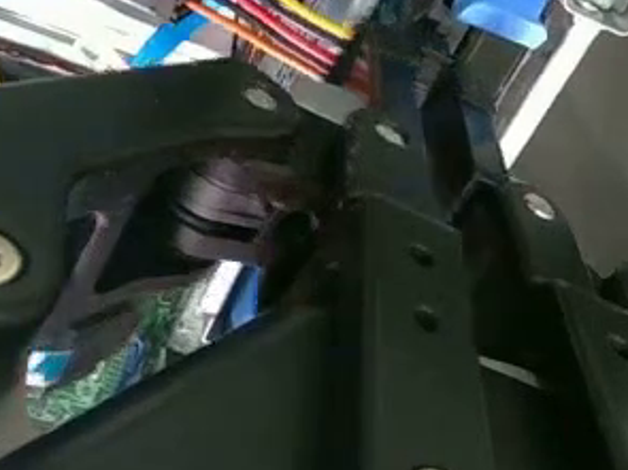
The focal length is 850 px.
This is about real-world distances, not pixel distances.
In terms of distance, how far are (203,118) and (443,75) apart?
65mm

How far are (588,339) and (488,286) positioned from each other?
0.080 ft

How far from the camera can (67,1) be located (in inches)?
11.49

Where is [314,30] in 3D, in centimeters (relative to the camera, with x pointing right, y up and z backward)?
(0.0, 3.8, -15.3)

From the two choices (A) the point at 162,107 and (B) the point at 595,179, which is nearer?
(A) the point at 162,107

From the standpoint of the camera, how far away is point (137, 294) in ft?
0.34

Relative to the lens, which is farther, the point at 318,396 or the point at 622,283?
the point at 622,283

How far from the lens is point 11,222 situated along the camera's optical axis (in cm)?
7.4

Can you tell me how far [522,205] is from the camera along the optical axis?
12.6 centimetres

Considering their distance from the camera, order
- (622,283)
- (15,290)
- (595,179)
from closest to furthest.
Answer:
(15,290) < (622,283) < (595,179)

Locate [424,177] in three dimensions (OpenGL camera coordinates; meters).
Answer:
(0.015, 0.008, -0.113)

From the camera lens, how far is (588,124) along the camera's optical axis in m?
0.25

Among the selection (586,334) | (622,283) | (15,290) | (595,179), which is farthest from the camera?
(595,179)

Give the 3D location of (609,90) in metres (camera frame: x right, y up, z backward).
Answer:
(0.088, 0.043, -0.243)

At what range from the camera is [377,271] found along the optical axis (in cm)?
8.6

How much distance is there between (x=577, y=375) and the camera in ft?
0.29

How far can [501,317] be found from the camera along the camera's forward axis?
0.11m

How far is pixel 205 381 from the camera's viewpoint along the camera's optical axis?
7.5cm

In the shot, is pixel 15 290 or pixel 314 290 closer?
pixel 15 290

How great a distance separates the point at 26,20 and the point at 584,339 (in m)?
0.26

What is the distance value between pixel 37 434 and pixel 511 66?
0.383ft

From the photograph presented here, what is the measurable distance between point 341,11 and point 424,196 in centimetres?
6.9

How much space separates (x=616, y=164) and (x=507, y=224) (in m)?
0.12
